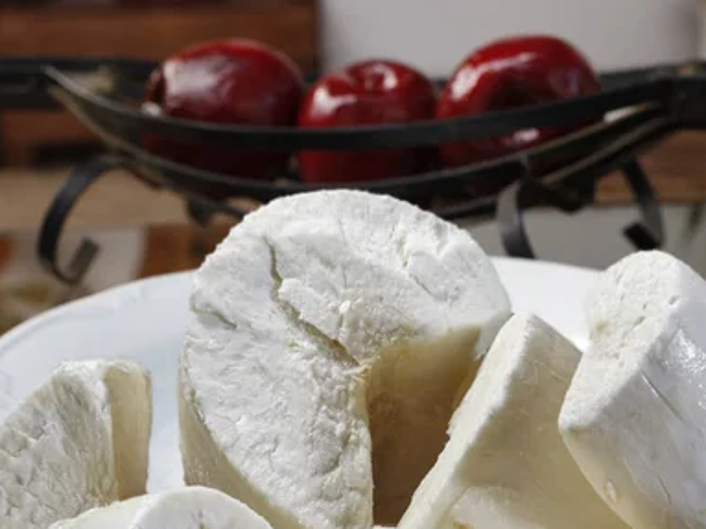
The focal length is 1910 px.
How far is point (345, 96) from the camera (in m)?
0.908
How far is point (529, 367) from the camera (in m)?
0.543
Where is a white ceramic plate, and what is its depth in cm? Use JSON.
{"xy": [157, 347], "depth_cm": 73.9}
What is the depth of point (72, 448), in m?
0.552
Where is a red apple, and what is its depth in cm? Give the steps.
Pixel: (513, 89)
Opposite edges: (441, 146), (577, 52)
Size in the image = √((577 − 441)² + (146 − 52)²) = 165 px
Actual size ≈ 7.9 cm
Depth = focal length × actual size ÷ size in the image = 1910 × 7.9 ÷ 165 = 91.4 cm
